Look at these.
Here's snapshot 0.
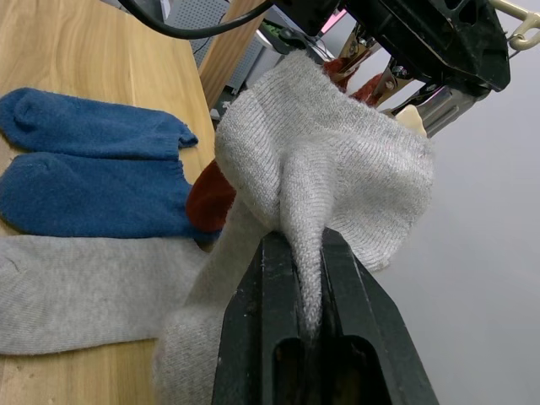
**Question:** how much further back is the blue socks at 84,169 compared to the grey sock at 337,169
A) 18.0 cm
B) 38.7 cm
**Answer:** A) 18.0 cm

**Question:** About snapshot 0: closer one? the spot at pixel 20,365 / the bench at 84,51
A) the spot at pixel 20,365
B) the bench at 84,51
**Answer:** A) the spot at pixel 20,365

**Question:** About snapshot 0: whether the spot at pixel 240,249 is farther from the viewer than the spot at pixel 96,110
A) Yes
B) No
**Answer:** B) No

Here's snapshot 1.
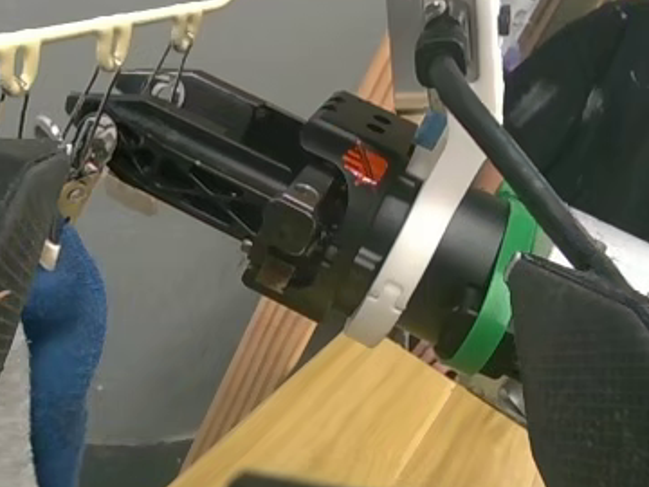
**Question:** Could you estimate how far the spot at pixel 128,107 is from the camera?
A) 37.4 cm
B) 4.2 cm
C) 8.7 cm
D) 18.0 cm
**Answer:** D) 18.0 cm

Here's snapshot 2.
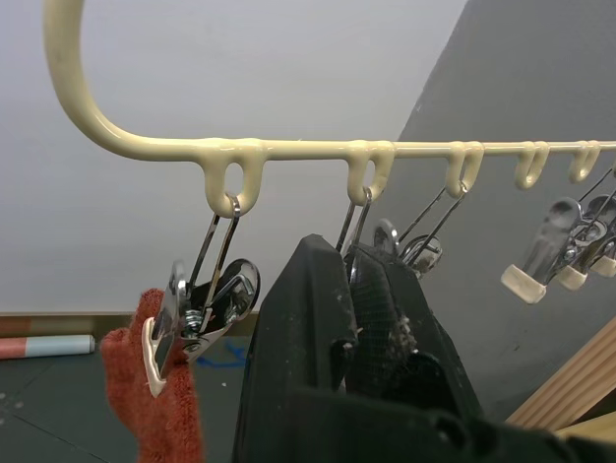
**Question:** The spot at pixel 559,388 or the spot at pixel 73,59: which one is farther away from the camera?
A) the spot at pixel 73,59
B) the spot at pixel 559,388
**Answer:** B) the spot at pixel 559,388

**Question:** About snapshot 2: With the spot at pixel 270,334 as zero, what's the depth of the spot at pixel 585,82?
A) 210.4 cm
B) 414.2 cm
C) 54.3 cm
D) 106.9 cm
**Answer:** C) 54.3 cm

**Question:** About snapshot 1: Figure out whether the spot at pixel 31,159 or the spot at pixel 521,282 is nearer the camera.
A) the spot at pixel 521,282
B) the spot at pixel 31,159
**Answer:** B) the spot at pixel 31,159

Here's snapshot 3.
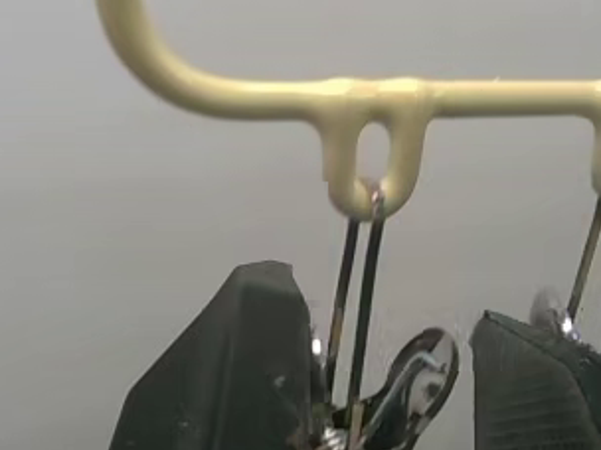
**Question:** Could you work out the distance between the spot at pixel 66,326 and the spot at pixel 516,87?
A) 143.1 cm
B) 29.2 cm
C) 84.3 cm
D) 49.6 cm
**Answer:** D) 49.6 cm

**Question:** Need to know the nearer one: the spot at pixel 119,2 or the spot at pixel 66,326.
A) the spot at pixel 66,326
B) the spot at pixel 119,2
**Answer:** B) the spot at pixel 119,2

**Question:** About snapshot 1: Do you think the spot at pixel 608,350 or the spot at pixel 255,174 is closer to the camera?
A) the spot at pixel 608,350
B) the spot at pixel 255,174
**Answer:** A) the spot at pixel 608,350

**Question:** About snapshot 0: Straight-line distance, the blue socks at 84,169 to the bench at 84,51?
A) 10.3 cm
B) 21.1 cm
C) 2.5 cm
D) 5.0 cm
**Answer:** B) 21.1 cm

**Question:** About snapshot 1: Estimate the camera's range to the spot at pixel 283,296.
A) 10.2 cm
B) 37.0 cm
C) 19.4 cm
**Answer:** C) 19.4 cm

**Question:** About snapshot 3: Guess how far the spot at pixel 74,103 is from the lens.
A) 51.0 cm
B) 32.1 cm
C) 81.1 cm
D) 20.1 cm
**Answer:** A) 51.0 cm

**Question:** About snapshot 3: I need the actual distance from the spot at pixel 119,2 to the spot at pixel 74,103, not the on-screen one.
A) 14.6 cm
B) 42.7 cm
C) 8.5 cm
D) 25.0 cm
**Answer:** B) 42.7 cm

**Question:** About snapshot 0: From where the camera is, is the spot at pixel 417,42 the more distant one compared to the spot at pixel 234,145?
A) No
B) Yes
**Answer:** B) Yes

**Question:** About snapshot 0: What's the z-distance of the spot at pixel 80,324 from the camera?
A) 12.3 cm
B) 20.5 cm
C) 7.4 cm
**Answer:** B) 20.5 cm

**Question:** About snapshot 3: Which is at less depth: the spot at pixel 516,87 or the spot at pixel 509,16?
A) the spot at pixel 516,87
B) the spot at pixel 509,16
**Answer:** A) the spot at pixel 516,87

